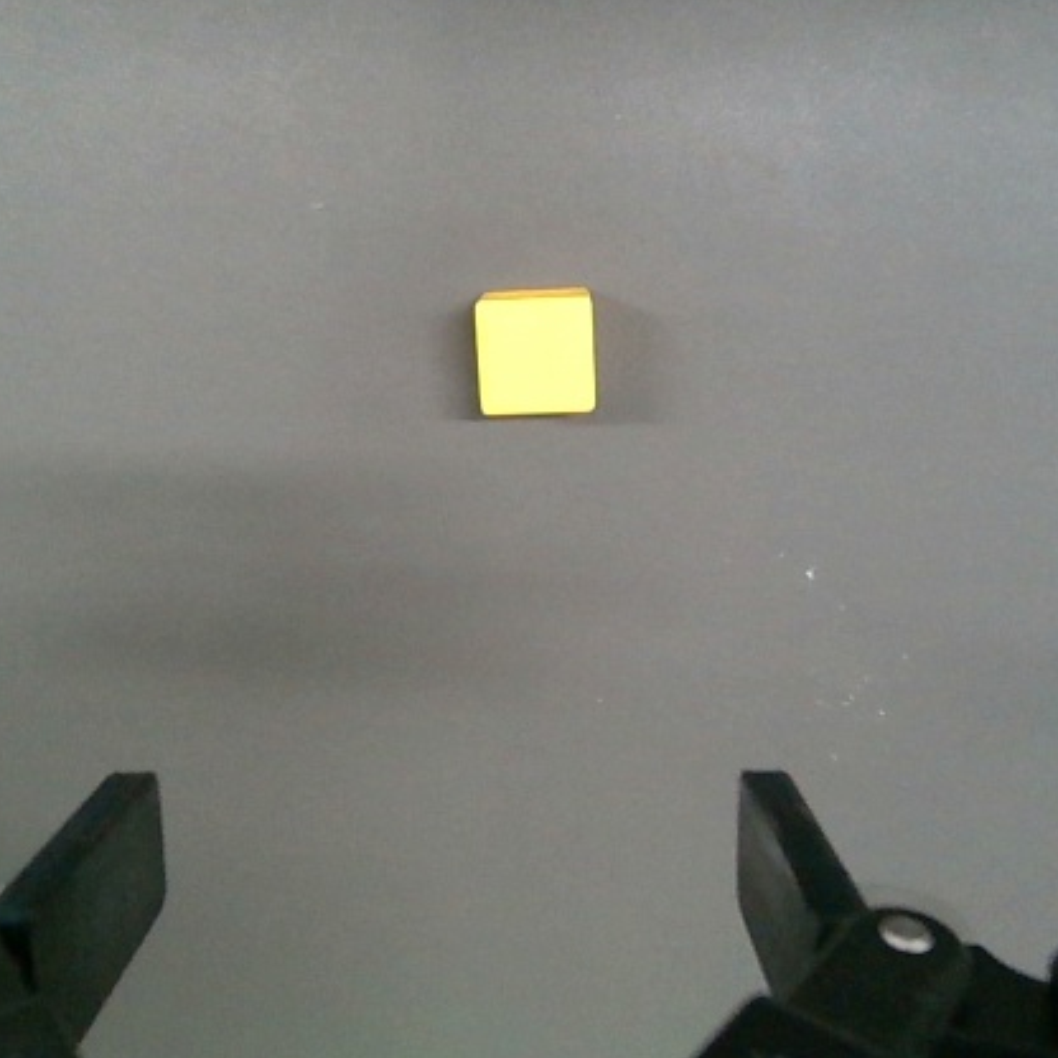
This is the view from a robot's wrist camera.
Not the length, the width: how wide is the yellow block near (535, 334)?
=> Around 49 mm, I'd say.
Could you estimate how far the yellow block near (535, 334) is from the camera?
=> 419 mm from the camera.
